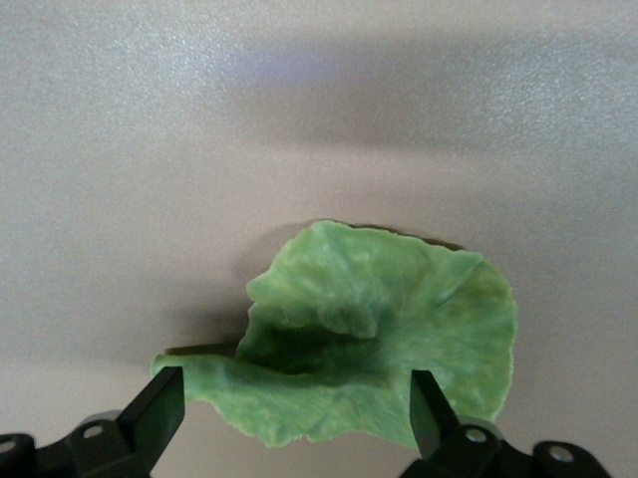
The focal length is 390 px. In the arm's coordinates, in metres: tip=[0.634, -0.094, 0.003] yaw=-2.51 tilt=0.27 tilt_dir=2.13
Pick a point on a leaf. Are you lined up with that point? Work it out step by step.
Leaf: pixel (357, 308)
Going straight down, the gripper lands at: (297, 389)
Gap right in the picture ≈ 0.025 m
Gap up in the picture ≈ 0.040 m
Picture right, in the arm's axes = (cos(yaw), sin(yaw)) = (cos(-2.51), sin(-2.51)) = (-0.807, -0.590)
Picture up, in the arm's axes = (-sin(yaw), cos(yaw)) = (0.590, -0.807)
Move = gap right × picture right + gap up × picture up = 0.025 × (-0.807, -0.590) + 0.040 × (0.590, -0.807) = (0.003, -0.047) m
Target = tip + move = (0.634, -0.094) + (0.003, -0.047) = (0.637, -0.141) m
Distance to move = √(0.003² + (-0.047)²) = 0.047 m
Lined up (within 0.02 m)? 0.047 ≥ 0.02, so no
